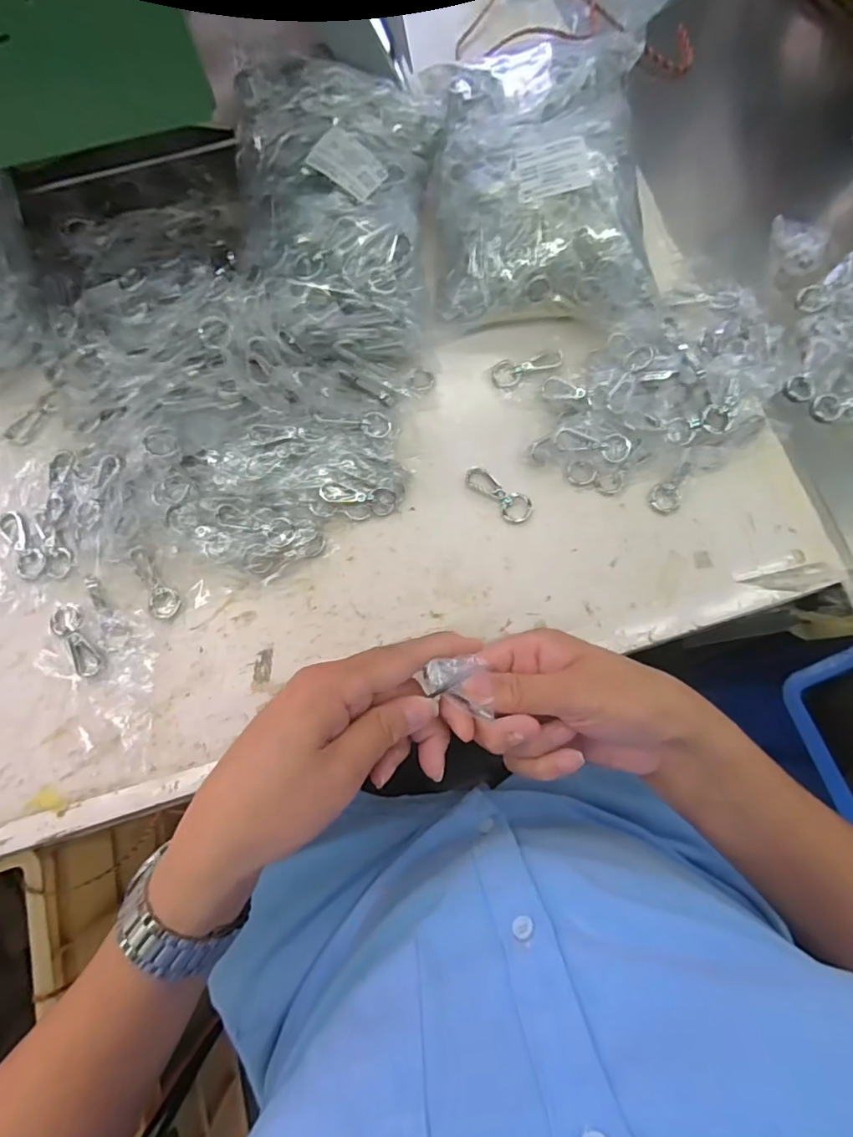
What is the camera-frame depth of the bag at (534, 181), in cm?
41.0
